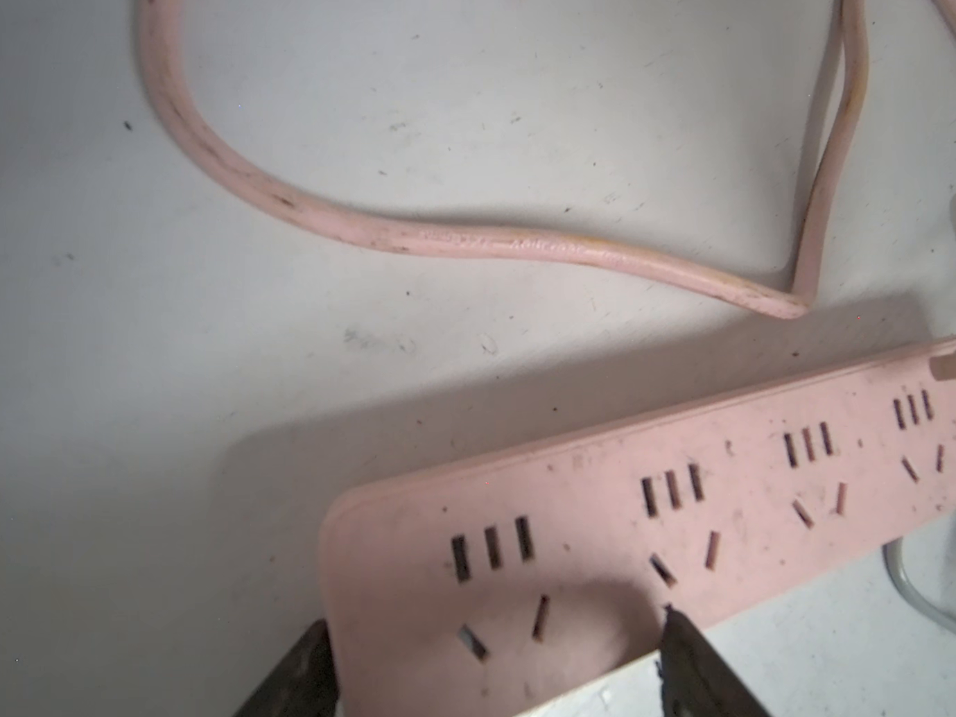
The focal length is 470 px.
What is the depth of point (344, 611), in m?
0.08
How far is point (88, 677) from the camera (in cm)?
8.8
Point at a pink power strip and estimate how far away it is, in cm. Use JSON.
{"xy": [505, 568], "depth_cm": 8.7}
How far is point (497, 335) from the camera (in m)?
0.12
